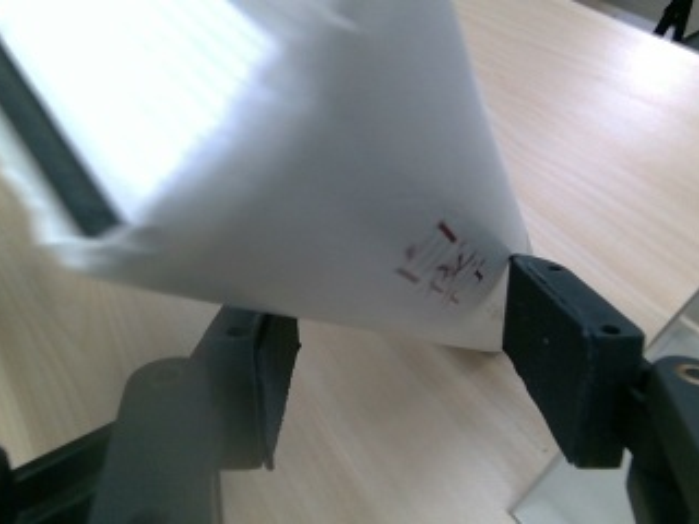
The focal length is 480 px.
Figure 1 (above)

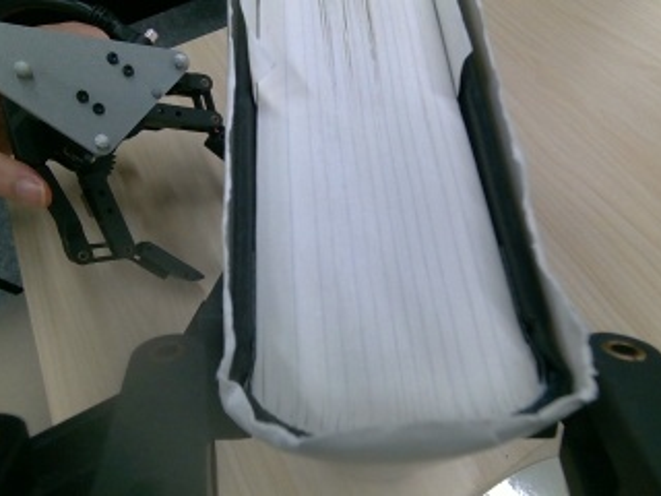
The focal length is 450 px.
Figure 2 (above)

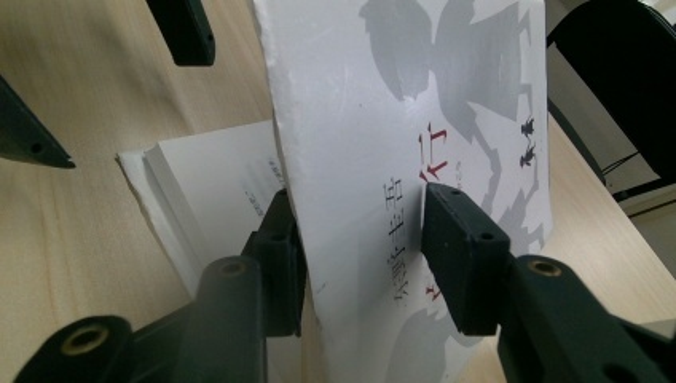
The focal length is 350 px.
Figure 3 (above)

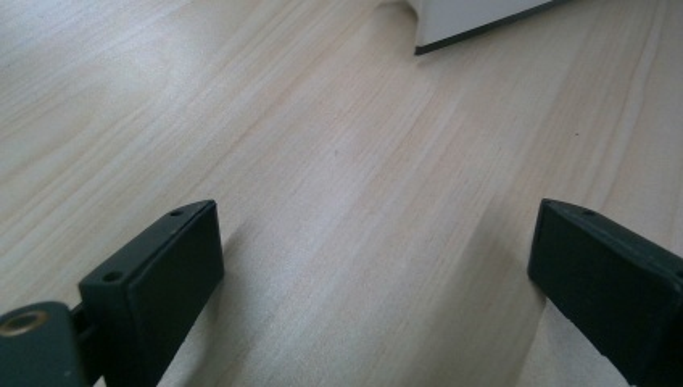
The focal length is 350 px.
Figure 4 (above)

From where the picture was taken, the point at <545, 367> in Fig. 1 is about 8.7 cm away.
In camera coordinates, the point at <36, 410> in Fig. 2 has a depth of 31.7 cm.
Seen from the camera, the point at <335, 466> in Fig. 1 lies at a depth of 19.2 cm.
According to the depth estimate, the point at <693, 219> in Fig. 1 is 27.9 cm from the camera.
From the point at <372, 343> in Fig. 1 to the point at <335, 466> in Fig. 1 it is 5.9 cm.
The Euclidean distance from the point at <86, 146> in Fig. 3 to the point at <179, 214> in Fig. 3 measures 4.8 cm.
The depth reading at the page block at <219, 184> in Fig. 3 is 17.0 cm.
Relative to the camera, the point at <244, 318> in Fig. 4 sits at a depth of 9.5 cm.
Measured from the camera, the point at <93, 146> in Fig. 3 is 14.9 cm away.
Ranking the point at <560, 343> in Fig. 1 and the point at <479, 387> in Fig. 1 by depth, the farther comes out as the point at <479, 387> in Fig. 1.
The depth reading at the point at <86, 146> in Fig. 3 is 14.7 cm.
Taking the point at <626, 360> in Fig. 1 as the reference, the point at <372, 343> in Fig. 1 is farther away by 15.7 cm.
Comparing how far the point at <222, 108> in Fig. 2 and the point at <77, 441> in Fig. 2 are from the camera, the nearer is the point at <77, 441> in Fig. 2.
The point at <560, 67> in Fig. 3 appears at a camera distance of 133.6 cm.
